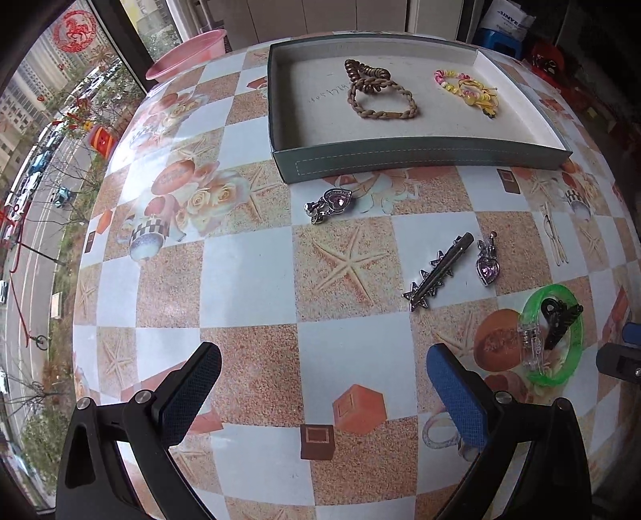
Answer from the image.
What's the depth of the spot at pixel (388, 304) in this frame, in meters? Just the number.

0.143

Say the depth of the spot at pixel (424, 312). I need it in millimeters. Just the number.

139

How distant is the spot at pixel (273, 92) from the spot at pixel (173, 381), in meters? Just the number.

0.220

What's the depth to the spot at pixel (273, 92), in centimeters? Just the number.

16.9

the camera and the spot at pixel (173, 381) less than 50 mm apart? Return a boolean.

false

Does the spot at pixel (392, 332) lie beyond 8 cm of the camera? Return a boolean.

true

